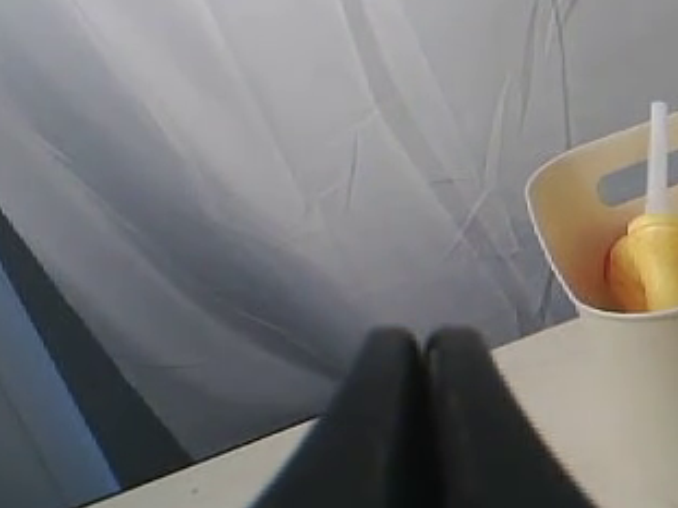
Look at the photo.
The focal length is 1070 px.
<question>Find out if the spot at x=476, y=216 is farther than 200 cm from the camera
Yes or no?</question>
<answer>No.</answer>
<question>Please report the distance between the lens and the spot at x=618, y=138. In cm, please.</question>
<answer>75.1 cm.</answer>
<question>Measure how far the spot at x=476, y=216 and the spot at x=362, y=273 are from each other. In cm, please.</question>
<answer>12.3 cm.</answer>
<question>Give the depth of the spot at x=155, y=347 relative to the camera. In cm, please.</question>
<answer>115.0 cm.</answer>
<question>The spot at x=317, y=504 and the spot at x=537, y=125: which one is nearer to the camera?</question>
<answer>The spot at x=317, y=504.</answer>
<question>Tell me how far it is between the spot at x=155, y=347 and the spot at x=537, y=125. In cm, please.</question>
<answer>47.4 cm.</answer>
<question>So how far away from us is the spot at x=101, y=288 in this picture (cm)?</question>
<answer>110.7 cm.</answer>
